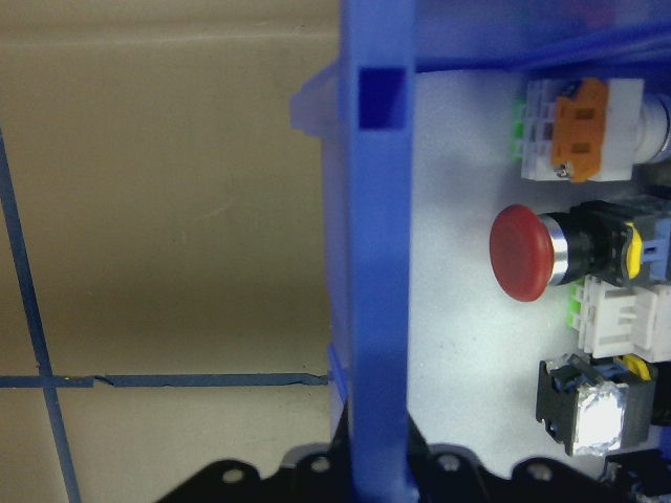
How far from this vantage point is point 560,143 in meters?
0.22

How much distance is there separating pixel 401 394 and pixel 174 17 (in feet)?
0.93

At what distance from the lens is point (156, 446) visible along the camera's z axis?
0.38 metres

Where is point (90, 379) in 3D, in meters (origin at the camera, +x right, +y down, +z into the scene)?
(-0.187, 0.097, 0.363)

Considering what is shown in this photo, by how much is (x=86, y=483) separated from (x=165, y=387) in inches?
4.53

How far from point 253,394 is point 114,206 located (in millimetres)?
167

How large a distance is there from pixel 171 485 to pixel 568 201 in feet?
1.18

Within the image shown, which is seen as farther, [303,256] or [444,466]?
[303,256]

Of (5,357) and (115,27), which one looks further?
(5,357)

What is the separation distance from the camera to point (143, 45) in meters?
0.30

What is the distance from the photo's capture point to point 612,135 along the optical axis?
0.713ft

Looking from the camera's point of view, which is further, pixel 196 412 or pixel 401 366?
pixel 196 412

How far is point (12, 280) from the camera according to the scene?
13.45 inches

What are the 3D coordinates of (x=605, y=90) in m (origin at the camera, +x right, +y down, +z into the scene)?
(0.118, -0.071, 0.214)

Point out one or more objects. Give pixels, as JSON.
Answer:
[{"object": "red mushroom button", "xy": [529, 253]}]

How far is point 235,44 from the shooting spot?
29.7 cm

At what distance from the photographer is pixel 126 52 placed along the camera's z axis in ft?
0.98

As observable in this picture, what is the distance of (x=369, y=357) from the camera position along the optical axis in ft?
0.32
